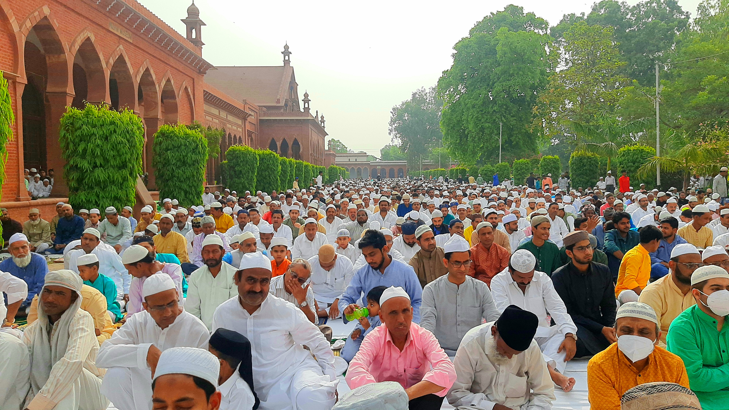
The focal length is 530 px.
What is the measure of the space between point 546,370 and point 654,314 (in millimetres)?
728

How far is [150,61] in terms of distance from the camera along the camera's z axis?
1964cm

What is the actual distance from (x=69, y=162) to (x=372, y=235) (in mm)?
10094

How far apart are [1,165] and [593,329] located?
30.4ft

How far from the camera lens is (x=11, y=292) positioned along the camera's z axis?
4.10 metres

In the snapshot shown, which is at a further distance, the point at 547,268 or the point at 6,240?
the point at 6,240

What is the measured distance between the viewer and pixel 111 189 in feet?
40.3

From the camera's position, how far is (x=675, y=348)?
316 cm

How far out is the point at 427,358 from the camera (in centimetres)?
332

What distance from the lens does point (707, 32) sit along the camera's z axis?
32531 mm

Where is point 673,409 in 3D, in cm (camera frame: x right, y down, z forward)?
(101, 67, 173)

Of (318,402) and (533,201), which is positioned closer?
(318,402)

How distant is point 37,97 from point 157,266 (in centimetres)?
1642

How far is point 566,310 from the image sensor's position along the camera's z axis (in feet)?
15.3

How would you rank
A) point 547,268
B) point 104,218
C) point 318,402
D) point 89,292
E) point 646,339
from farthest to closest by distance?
1. point 104,218
2. point 547,268
3. point 89,292
4. point 318,402
5. point 646,339

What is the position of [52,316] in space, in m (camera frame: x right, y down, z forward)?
(-1.99, 0.71, 3.39)

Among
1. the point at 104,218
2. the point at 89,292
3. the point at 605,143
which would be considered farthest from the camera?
the point at 605,143

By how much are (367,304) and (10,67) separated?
1162 cm

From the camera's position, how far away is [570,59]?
3469 centimetres

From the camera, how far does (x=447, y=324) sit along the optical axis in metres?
4.32

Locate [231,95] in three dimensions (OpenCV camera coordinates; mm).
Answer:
(-12318, -10120, 49250)

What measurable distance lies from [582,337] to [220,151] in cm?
2848

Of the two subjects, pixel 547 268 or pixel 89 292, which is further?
pixel 547 268
